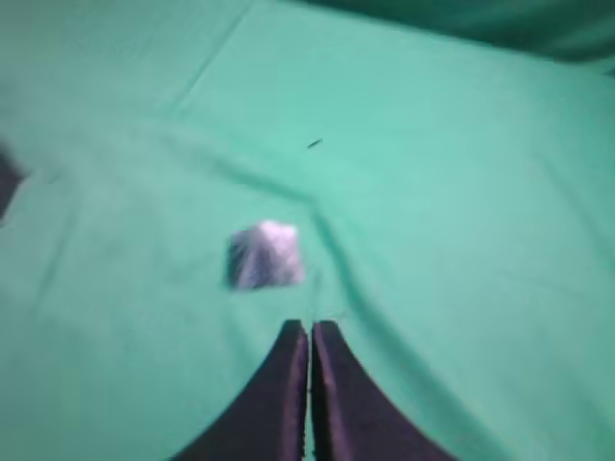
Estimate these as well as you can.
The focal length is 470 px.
(1) Tell me the distance from the camera to the pyramid seen at (264, 255). Roughly is fine. Tell me briefly.
Solution: About 40 centimetres.
(2) Who's farther from the camera here, point (86, 170) or point (277, 326)? Tell me briefly.
Solution: The more distant is point (86, 170).
(3) How far away does the cube seen at (8, 183) sit from the point where this was shot? Roughly is fine. Tell me briefly.
Solution: Close to 46 centimetres.
(4) Say which is nearer to the lens: point (276, 204) or point (36, 446). Tell me briefly.
Solution: point (36, 446)
